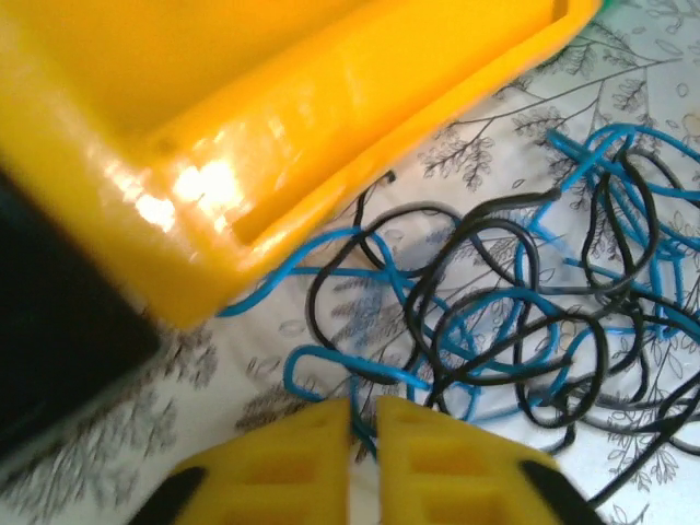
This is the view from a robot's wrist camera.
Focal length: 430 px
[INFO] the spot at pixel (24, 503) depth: 79 millimeters
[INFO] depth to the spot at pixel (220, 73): 104 millimeters
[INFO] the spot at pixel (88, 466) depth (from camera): 82 millimeters
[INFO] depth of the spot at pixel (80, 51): 97 millimeters
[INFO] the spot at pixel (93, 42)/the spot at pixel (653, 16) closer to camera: The spot at pixel (93, 42)
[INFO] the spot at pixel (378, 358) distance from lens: 101 millimeters
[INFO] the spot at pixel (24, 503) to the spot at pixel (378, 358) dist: 74 millimeters
